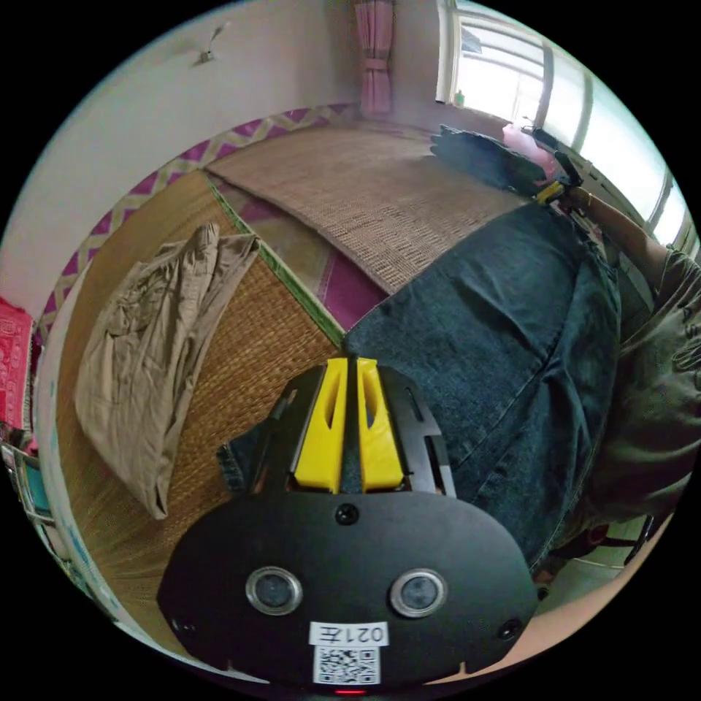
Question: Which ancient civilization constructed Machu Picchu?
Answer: The Inca civilization

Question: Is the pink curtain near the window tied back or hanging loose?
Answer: Tied back

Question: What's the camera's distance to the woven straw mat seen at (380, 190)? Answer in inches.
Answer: 14.6 in

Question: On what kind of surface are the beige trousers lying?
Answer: The beige trousers are lying on a woven straw mat.

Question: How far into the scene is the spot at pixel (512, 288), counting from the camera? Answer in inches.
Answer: 9.7 in

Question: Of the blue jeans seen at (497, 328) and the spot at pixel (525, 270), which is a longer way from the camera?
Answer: the spot at pixel (525, 270)

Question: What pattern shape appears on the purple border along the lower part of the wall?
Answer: The border displays a zigzag pattern.

